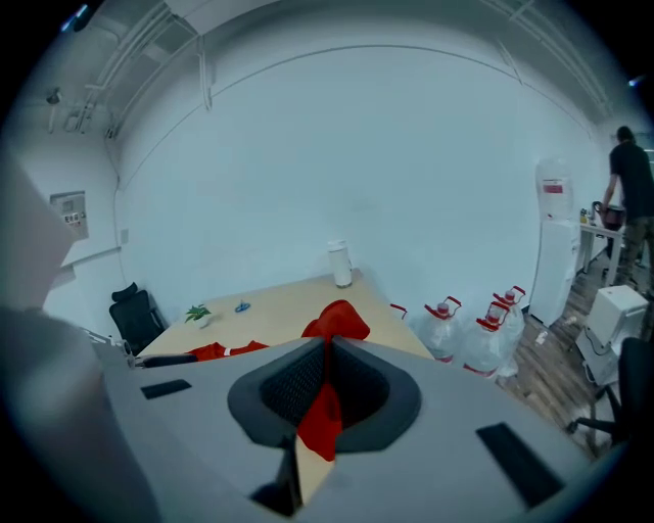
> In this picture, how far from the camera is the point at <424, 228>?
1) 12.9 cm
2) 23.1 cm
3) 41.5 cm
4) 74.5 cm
4
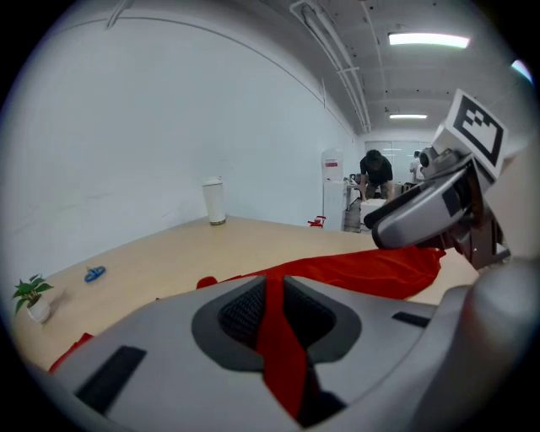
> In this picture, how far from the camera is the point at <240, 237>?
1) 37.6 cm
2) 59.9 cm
1
